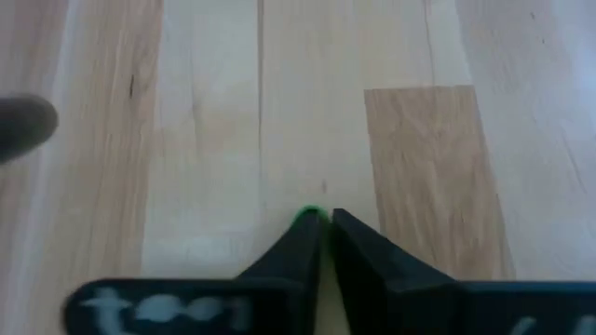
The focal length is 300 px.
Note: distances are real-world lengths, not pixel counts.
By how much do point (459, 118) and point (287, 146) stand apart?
72mm

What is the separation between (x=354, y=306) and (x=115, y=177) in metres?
0.100

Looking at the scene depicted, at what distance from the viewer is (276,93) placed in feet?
0.412

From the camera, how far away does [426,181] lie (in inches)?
4.57

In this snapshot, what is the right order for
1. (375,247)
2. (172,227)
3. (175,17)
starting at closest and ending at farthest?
(375,247), (172,227), (175,17)

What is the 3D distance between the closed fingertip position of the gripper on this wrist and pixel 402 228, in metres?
0.028

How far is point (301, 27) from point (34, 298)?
0.148 m

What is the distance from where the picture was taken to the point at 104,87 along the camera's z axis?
5.02 inches

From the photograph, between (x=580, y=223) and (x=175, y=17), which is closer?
(x=580, y=223)

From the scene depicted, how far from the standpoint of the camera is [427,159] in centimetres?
11.8

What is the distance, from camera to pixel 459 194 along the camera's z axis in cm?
11.5

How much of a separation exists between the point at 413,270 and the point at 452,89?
0.093 metres

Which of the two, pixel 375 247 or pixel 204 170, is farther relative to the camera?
pixel 204 170

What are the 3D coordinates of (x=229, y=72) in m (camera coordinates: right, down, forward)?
(-0.030, -0.042, 0.129)

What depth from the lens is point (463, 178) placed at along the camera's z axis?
11.7 centimetres

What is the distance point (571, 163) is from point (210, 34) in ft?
0.521

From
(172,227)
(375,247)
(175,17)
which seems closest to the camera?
(375,247)

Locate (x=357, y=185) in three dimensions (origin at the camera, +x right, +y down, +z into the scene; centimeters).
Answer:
(2.2, 0.6, 11.5)

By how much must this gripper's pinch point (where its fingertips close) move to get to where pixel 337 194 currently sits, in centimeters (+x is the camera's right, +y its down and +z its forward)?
(0.4, -1.0, 0.5)

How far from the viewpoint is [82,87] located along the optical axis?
0.127 metres

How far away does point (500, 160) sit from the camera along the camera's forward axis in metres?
0.119

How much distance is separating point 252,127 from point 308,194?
3.5 cm

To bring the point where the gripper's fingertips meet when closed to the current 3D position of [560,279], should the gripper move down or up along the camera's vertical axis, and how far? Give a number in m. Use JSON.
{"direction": "down", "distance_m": 0.020}

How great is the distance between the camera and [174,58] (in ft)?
0.429

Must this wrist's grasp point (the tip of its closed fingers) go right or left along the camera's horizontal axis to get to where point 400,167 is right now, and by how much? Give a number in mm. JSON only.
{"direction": "right", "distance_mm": 29}

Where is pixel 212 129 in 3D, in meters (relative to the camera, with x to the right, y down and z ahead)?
(-0.035, -0.016, 0.121)

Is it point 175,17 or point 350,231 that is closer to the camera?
point 350,231
